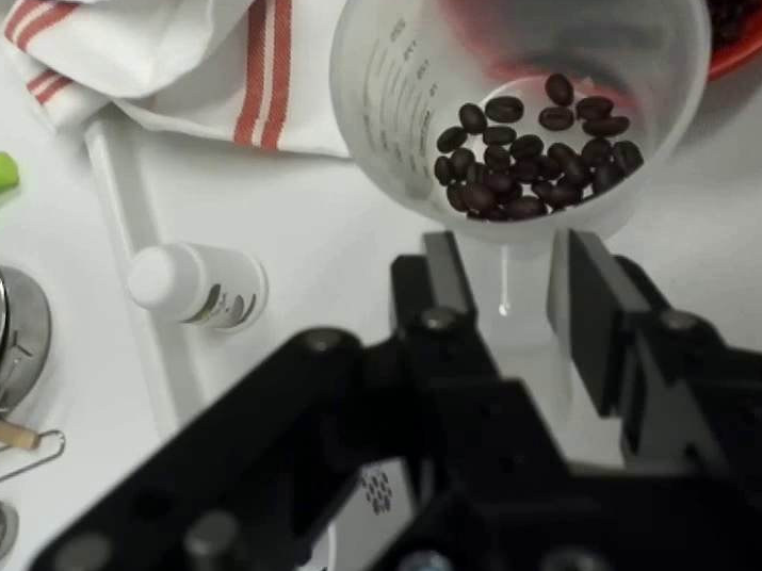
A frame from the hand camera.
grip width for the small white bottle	3.8 centimeters.
